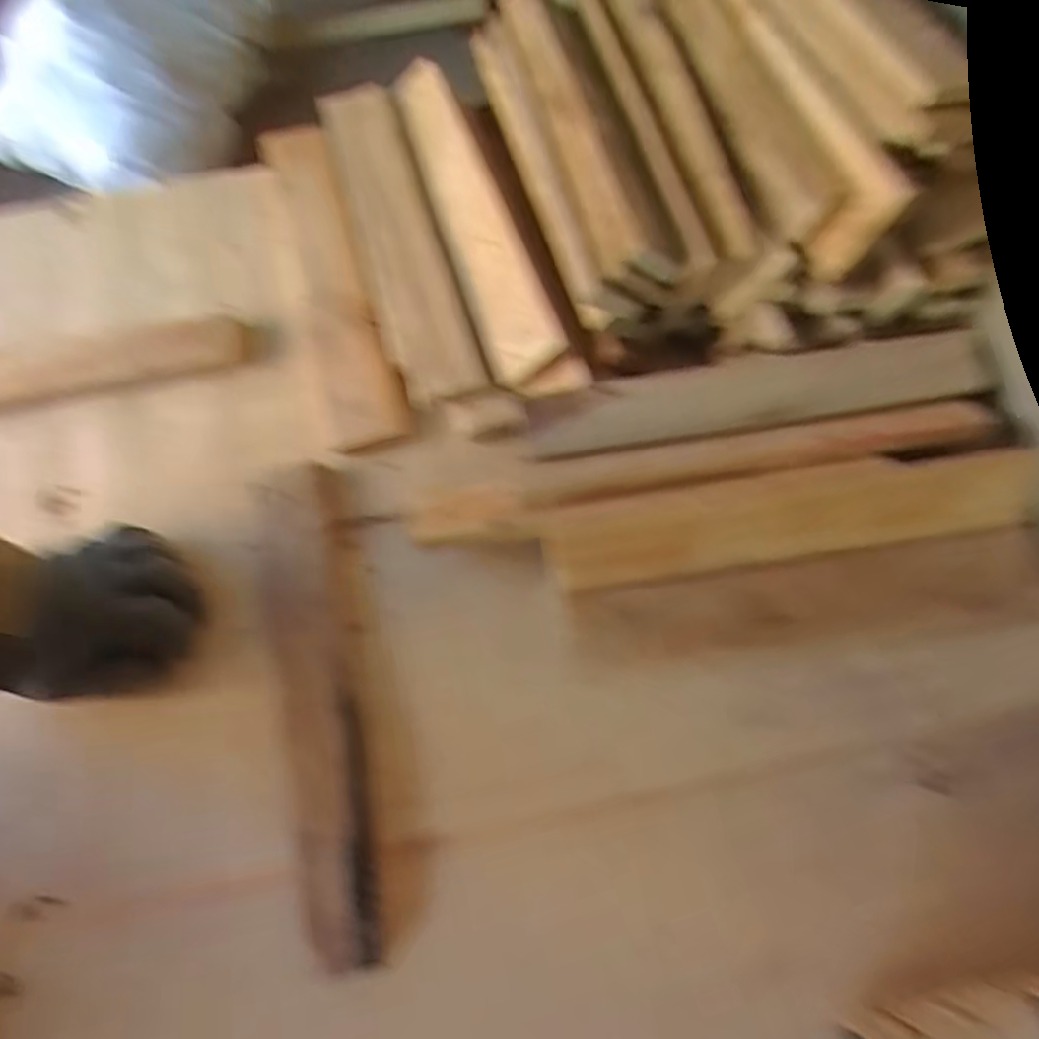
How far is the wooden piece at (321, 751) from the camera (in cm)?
48.2
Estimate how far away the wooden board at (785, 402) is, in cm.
52.1
